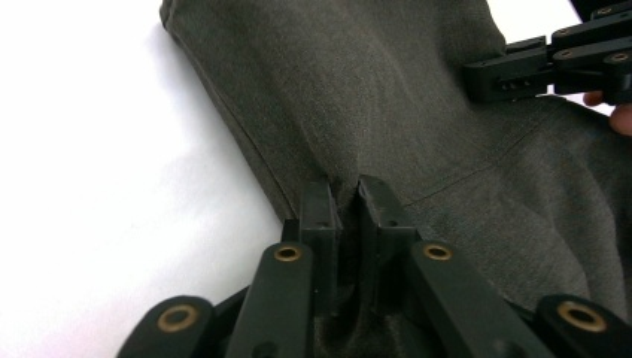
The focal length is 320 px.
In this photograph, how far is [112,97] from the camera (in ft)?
0.44

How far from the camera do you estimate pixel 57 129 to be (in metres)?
0.12

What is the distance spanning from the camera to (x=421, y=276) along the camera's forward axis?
0.211 feet

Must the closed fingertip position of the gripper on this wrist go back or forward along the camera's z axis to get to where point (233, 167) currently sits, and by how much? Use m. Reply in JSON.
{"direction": "forward", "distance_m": 0.034}

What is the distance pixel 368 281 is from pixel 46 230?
11.3 cm

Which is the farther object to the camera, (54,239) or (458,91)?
(458,91)

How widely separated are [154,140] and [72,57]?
47 mm

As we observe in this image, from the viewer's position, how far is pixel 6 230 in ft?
0.36

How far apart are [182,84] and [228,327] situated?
0.391 feet

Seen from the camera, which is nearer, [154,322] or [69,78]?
[154,322]

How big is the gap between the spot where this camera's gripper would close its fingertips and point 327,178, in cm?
1.0

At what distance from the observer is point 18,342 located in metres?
0.10

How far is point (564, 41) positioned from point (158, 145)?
0.24 m

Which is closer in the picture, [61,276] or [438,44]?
[61,276]

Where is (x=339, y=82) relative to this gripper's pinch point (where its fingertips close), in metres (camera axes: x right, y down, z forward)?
(-0.001, -0.042, 0.002)

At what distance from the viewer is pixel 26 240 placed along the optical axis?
0.11m

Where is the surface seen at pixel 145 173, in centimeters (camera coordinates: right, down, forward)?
(-6.9, -0.2, 13.1)

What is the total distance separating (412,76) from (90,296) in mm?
182

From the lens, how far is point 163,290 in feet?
0.40

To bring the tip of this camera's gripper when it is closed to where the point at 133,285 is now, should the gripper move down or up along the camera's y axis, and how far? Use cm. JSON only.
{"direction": "down", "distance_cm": 3.2}

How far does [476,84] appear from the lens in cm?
20.0

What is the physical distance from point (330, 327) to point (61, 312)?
0.300 feet

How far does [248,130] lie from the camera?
4.77 inches

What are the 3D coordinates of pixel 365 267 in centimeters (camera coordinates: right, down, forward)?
(1.4, 2.4, 8.9)

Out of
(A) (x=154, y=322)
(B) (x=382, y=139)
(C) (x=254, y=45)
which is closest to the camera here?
(A) (x=154, y=322)

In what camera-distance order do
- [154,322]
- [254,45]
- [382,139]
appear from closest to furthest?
1. [154,322]
2. [254,45]
3. [382,139]

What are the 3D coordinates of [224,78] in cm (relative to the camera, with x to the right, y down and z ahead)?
(-3.4, -3.7, 11.9)
